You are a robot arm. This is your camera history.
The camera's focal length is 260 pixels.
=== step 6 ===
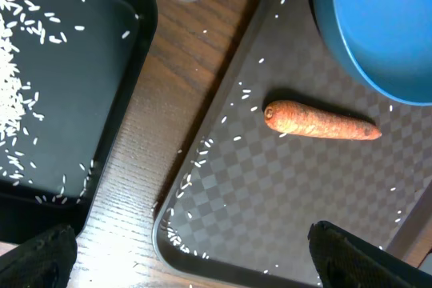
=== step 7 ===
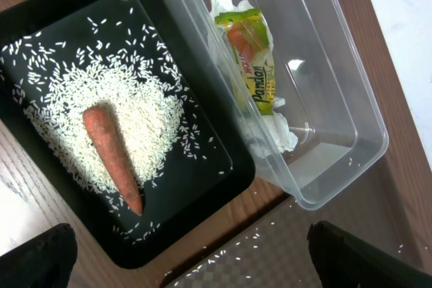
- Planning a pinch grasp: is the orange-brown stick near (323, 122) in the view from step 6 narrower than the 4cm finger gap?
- yep
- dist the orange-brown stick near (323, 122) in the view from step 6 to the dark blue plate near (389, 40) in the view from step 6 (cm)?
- 10.2cm
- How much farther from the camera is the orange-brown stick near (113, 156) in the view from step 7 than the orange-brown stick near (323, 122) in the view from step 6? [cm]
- 5.4cm
